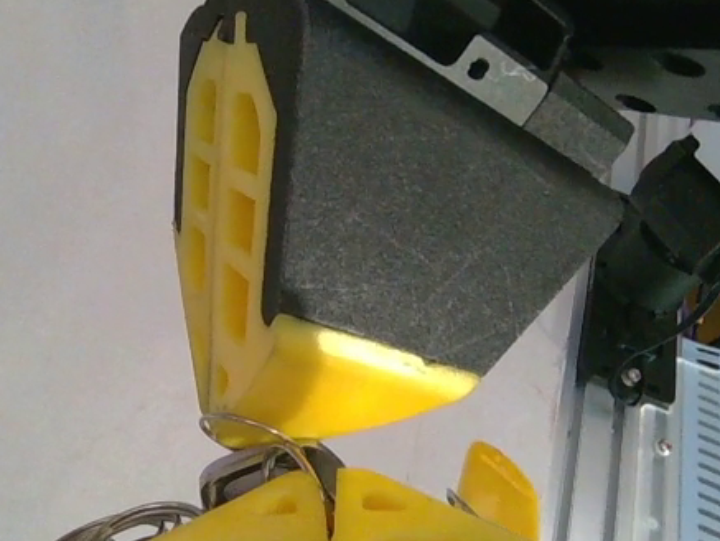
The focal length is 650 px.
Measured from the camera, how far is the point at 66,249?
44.0cm

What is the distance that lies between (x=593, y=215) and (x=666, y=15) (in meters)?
0.028

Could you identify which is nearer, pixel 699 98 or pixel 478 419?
pixel 699 98

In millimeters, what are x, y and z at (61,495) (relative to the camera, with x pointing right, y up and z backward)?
(-166, -125, -352)

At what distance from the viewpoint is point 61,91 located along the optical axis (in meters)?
0.523

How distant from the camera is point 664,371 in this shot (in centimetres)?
48.2

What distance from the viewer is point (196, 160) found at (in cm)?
10.4

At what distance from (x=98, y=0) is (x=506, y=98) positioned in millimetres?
622

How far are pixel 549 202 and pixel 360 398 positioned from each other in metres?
0.037

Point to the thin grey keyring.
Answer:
(257,434)

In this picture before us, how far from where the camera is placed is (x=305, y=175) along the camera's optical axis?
0.235 ft

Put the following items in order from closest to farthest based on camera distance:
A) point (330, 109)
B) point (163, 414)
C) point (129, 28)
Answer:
point (330, 109) < point (163, 414) < point (129, 28)

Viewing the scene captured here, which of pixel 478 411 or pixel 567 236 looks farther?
pixel 478 411

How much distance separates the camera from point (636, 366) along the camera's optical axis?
0.478 m

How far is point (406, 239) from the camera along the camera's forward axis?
0.081 metres

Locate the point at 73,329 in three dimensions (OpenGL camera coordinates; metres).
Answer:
(-0.185, -0.038, -0.409)

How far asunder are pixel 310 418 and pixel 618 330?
1.451ft

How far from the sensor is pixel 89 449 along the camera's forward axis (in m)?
0.369
